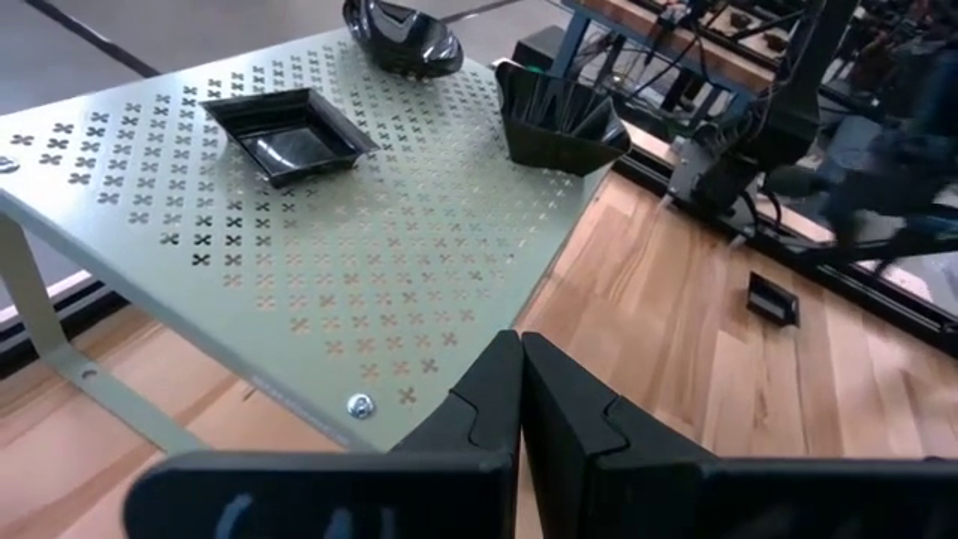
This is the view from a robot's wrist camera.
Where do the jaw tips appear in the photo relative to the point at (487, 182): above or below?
Below.

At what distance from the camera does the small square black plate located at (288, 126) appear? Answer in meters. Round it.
0.25 m.

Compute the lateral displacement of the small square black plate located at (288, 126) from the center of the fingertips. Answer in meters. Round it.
0.11 m to the left.

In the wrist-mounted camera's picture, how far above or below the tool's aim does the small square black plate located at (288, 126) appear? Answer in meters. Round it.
0.04 m up.

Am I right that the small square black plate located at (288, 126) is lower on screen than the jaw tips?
No.

